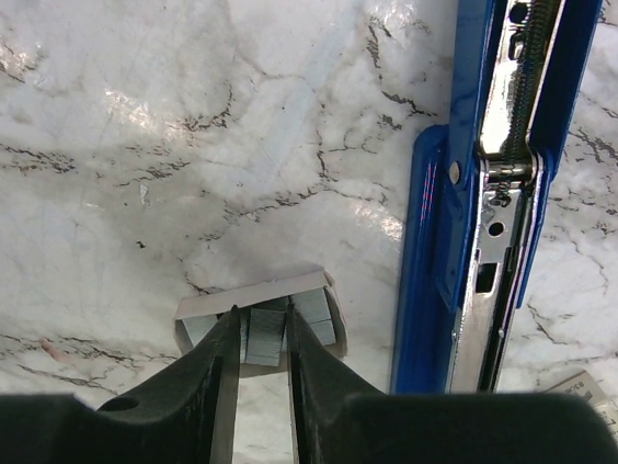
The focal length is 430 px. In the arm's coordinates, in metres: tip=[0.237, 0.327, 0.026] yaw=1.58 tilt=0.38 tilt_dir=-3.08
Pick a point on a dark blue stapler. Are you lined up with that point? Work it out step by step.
Dark blue stapler: pixel (483, 169)
Where the gripper would land: (264, 317)
Offset right in the picture ≈ 0.057 m
Offset up in the picture ≈ 0.058 m
Picture right, in the arm's axes = (cos(yaw), sin(yaw)) = (cos(1.58), sin(1.58)) = (-0.009, 1.000)
Picture up, in the arm's axes = (-sin(yaw), cos(yaw)) = (-1.000, -0.009)
Move = offset right × picture right + offset up × picture up = 0.057 × (-0.009, 1.000) + 0.058 × (-1.000, -0.009) = (-0.059, 0.056) m
Target = tip + move = (0.237, 0.327) + (-0.059, 0.056) = (0.178, 0.383) m
Length of the move = √((-0.059)² + 0.056²) = 0.081 m
Lined up (within 0.02 m)? 0.081 ≥ 0.02, so no
